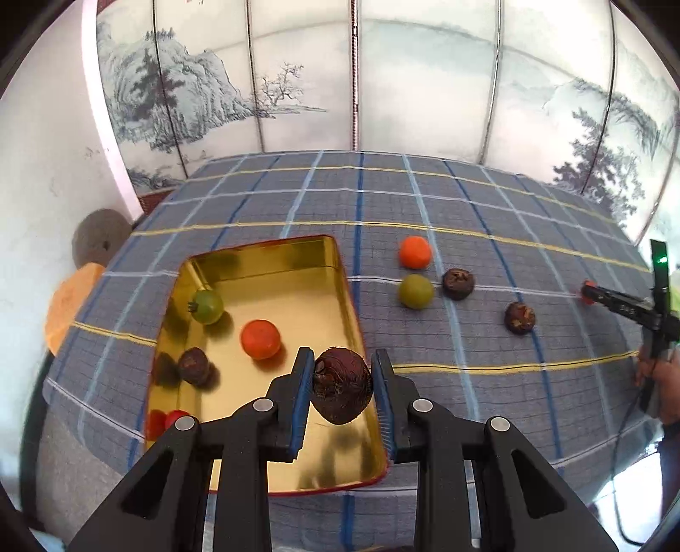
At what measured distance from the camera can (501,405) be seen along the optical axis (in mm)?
189

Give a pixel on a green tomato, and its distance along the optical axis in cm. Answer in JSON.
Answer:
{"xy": [207, 305], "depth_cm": 23.9}

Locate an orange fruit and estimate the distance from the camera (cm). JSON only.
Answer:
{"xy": [259, 338], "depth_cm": 21.6}

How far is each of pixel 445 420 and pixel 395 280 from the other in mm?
236

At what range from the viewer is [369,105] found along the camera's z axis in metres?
0.742

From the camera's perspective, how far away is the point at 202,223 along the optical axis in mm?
395

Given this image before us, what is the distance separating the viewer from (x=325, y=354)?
11.6 cm

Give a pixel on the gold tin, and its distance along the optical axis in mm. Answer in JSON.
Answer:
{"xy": [298, 250], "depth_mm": 282}

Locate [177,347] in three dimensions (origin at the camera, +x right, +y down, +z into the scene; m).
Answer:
(-0.162, 0.059, 0.216)

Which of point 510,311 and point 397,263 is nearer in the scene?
point 510,311

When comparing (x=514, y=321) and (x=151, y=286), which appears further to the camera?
(x=151, y=286)

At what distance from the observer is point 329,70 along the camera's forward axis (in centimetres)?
68.5

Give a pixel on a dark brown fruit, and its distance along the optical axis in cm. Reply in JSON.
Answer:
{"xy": [343, 391], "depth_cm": 10.7}

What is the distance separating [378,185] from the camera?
459 millimetres

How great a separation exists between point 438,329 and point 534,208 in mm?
428

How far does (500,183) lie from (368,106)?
535mm

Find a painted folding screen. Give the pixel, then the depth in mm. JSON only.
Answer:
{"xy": [382, 77], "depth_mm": 655}

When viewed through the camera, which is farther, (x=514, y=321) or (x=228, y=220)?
(x=228, y=220)

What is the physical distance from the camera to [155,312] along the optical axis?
10.59 inches

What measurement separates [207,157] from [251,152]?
25.9 centimetres

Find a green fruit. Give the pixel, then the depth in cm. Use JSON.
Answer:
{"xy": [415, 291], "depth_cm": 25.0}

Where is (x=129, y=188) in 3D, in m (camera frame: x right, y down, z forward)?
(-1.383, -0.645, 1.196)

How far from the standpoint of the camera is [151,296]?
287mm
